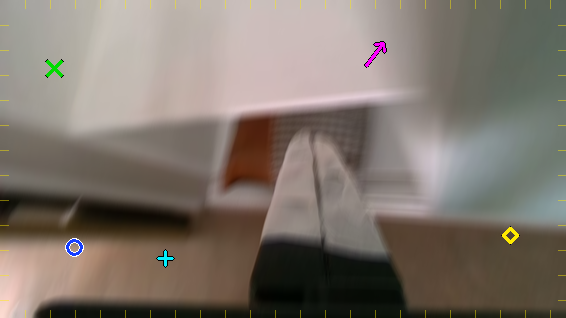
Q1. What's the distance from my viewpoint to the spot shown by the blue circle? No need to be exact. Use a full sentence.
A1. From the look of it, the spot shown by the blue circle is 1321 mm from the camera.

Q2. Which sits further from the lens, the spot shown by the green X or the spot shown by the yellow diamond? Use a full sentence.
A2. Ranking the spot shown by the yellow diamond and the spot shown by the green X by depth, the farther comes out as the spot shown by the yellow diamond.

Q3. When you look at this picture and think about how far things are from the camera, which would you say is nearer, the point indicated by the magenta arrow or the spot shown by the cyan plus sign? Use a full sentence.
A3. Weighing the point indicated by the magenta arrow against the spot shown by the cyan plus sign for camera distance, the nearer is the point indicated by the magenta arrow.

